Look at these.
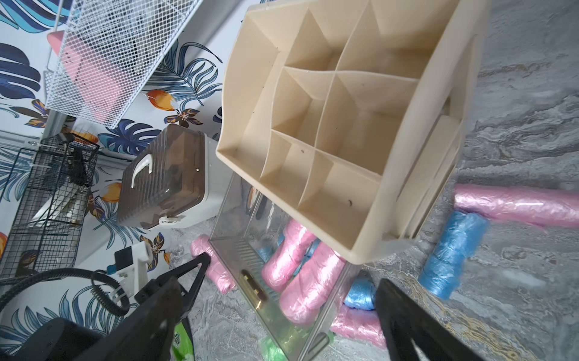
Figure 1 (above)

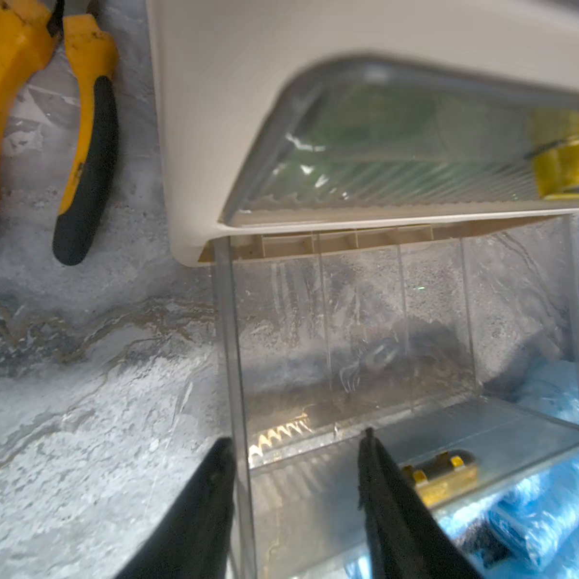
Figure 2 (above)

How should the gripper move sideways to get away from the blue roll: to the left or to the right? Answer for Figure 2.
left
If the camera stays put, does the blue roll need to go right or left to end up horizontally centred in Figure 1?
left
